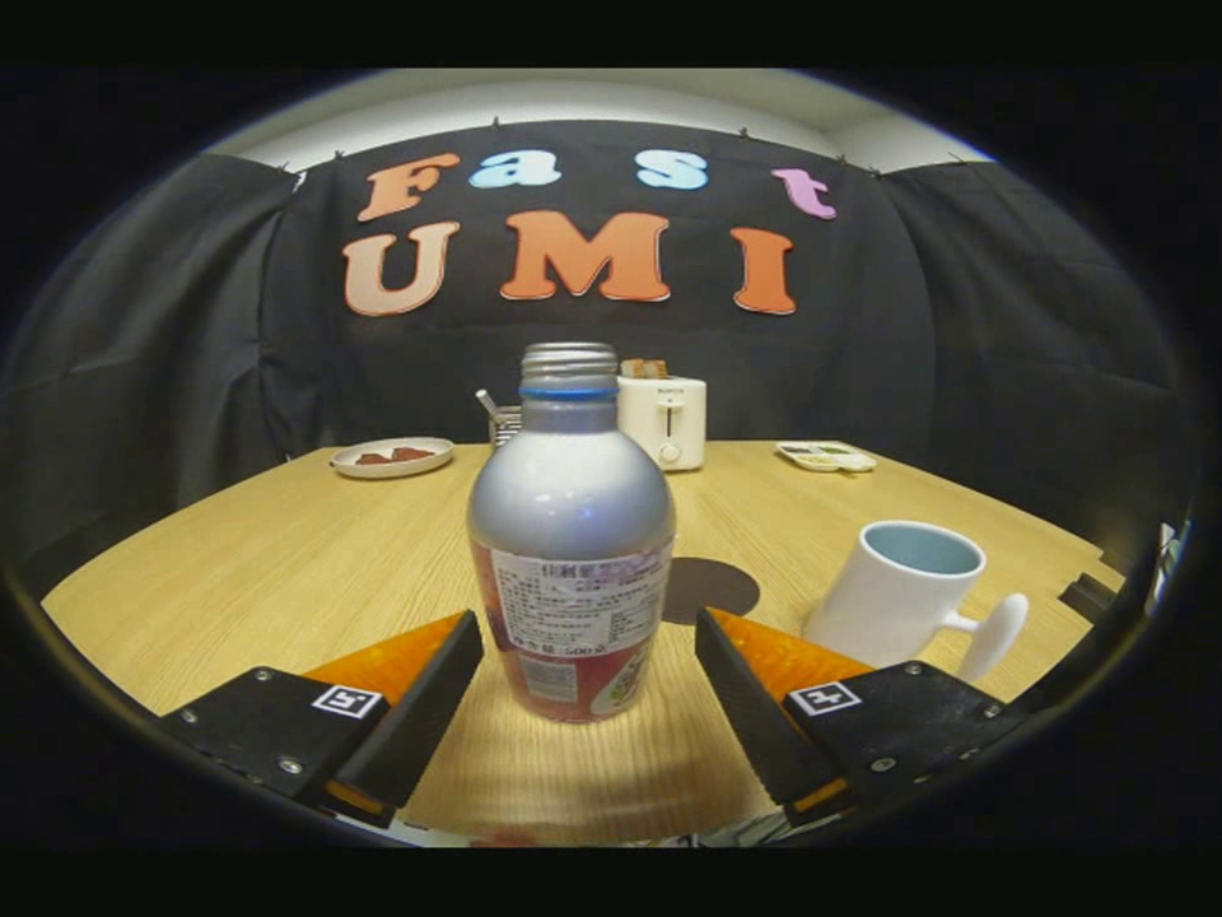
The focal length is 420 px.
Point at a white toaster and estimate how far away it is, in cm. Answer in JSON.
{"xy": [660, 403], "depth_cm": 51.5}
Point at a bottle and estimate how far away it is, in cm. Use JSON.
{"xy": [569, 517], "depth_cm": 10.7}
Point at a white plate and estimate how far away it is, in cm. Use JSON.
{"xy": [393, 469], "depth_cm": 50.3}
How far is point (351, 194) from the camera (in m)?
0.584
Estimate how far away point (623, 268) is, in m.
0.649
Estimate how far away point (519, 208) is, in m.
0.611
